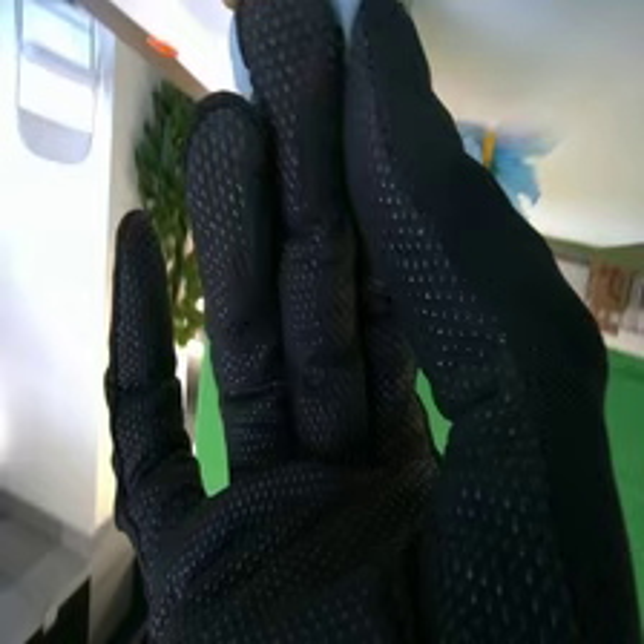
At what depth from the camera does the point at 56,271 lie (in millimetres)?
2587

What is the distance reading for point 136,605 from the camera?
3177 mm

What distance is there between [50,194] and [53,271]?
0.344m

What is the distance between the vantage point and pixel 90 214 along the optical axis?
254.2cm

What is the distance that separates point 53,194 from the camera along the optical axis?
253.5cm

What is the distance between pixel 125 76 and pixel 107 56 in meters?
0.129

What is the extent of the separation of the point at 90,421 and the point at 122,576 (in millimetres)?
944

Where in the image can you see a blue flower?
[516,162]

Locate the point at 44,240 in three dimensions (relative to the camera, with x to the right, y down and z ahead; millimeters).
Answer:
(-2237, -358, 2570)

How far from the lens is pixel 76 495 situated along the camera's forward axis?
2.727 metres

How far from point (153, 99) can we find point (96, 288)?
1015mm

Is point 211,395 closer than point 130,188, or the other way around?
point 211,395

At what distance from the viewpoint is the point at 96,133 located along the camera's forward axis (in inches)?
98.51

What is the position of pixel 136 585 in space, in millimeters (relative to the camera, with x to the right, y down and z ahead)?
(-1841, 1460, 3150)

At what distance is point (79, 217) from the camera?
2.544 metres

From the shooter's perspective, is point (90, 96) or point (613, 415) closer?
point (613, 415)

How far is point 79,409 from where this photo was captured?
2.668 metres
